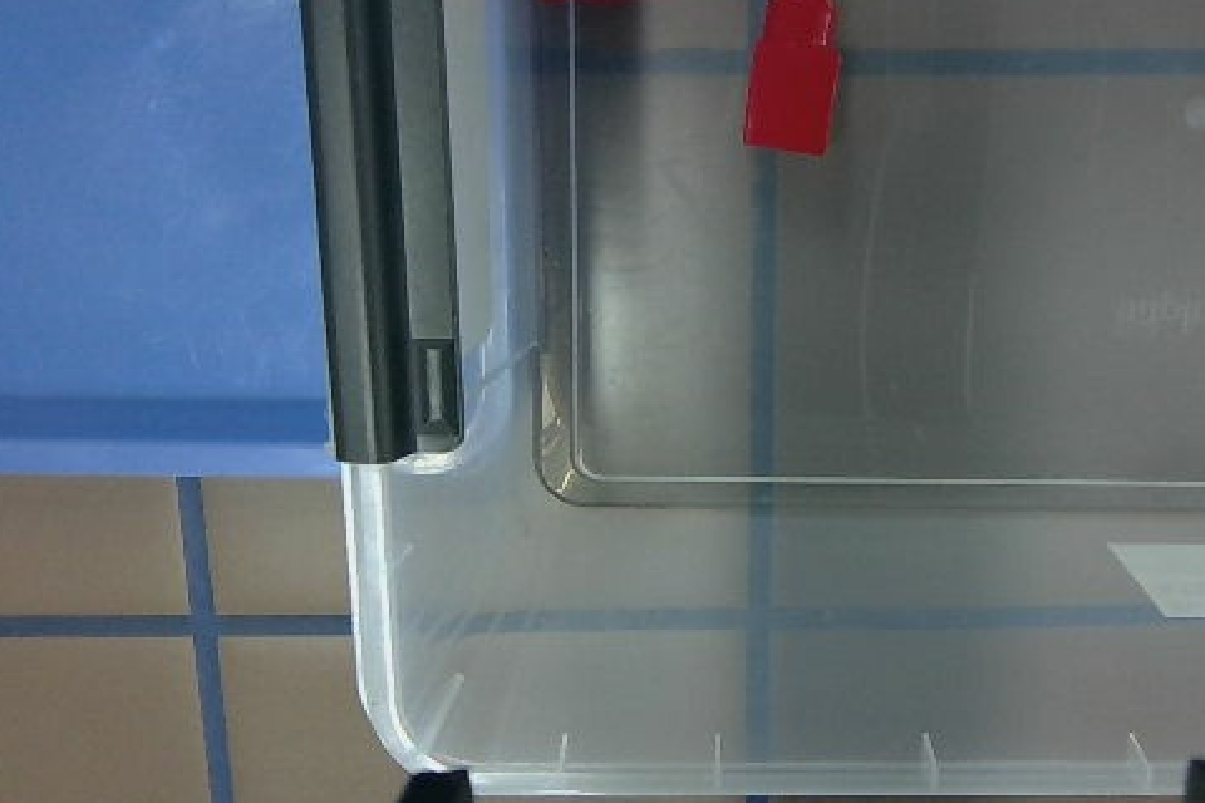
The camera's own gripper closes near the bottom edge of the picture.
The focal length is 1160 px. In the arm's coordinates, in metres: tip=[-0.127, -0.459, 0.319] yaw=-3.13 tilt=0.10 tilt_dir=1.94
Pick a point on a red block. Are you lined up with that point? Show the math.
Red block: at (794, 56)
Where the gripper would land: (738, 350)
Error right in the image: about 0.020 m
Error up in the image: about 0.114 m
Image right, in the arm's axes = (cos(yaw), sin(yaw)) = (cos(-3.13), sin(-3.13)) = (-1.000, -0.012)
Image up, in the arm's axes = (-sin(yaw), cos(yaw)) = (0.012, -1.000)
Move = error right * image right + error up * image up = 0.020 * (-1.000, -0.012) + 0.114 * (0.012, -1.000) = (-0.019, -0.114) m
New position = tip + move = (-0.127, -0.459) + (-0.019, -0.114) = (-0.146, -0.573) m
Distance to move = sqrt((-0.019)^2 + (-0.114)^2) = 0.116 m
Lined up (within 0.02 m)? 0.116 >= 0.02, so no
